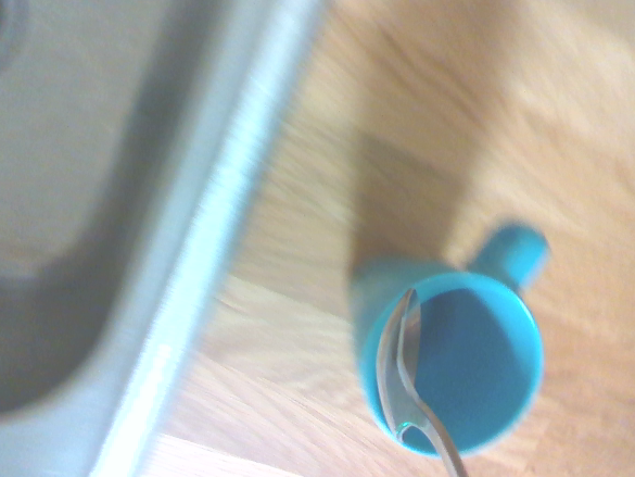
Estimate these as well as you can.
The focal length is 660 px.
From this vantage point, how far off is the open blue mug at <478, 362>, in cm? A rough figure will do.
approximately 33 centimetres

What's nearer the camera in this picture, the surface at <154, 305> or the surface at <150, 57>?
the surface at <154, 305>

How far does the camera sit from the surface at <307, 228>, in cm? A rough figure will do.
approximately 36 centimetres

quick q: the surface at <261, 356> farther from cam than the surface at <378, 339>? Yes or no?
yes

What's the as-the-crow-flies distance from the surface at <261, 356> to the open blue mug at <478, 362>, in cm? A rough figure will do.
approximately 12 centimetres

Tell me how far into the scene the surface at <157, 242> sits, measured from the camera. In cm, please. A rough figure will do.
approximately 34 centimetres

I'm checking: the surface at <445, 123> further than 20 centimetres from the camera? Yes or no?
yes

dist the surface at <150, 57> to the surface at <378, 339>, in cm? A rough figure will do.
approximately 29 centimetres

